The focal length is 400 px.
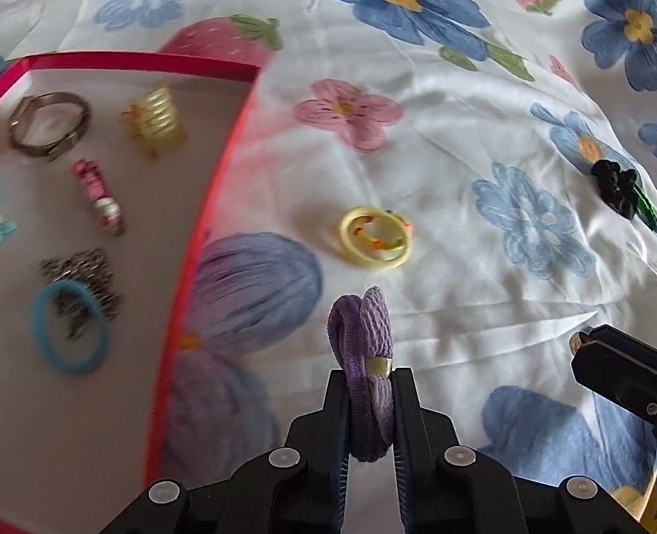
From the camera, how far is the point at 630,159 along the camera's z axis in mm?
421

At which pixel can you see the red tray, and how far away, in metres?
(196,239), 0.158 metres

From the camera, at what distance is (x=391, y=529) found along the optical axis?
0.124m

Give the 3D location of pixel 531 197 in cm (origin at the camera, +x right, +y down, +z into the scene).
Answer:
(15.9, -5.6, 28.1)

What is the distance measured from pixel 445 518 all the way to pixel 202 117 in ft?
0.816

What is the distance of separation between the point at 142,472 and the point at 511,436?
0.159m

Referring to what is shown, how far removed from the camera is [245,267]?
18.4cm

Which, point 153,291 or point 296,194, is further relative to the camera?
point 296,194

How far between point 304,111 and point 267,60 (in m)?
0.068

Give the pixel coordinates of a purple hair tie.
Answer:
[364, 355]

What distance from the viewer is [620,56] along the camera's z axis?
517mm

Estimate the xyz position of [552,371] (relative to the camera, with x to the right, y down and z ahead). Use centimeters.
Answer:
(12.0, 5.7, 18.5)

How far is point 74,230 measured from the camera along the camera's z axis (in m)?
0.176

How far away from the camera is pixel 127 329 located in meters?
0.156

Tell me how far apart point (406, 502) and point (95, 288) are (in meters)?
0.155

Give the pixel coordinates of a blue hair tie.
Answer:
(68, 325)

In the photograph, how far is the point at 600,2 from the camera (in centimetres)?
48.2

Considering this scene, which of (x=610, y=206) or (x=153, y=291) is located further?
(x=610, y=206)

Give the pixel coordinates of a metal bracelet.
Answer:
(49, 123)

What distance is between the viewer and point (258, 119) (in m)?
0.251

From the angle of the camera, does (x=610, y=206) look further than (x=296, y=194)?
Yes
